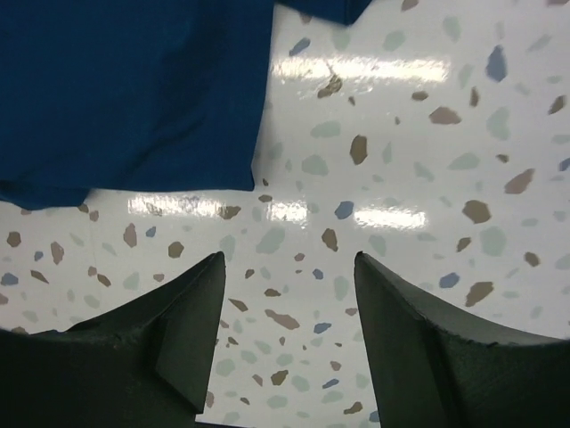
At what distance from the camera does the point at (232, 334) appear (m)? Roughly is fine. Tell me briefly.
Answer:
Measured from the camera, the point at (232, 334) is 0.31m away.
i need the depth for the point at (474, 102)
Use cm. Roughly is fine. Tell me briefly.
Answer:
The point at (474, 102) has a depth from the camera of 23cm.
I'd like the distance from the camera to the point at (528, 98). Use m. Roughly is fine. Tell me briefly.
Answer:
Along the camera's viewing axis, the point at (528, 98) is 0.23m out.
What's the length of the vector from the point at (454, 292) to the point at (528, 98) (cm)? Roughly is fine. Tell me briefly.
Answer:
Between the point at (454, 292) and the point at (528, 98), the distance is 15cm.
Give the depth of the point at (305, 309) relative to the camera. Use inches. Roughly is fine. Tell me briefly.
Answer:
The depth of the point at (305, 309) is 11in.
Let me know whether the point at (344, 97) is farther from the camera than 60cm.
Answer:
no
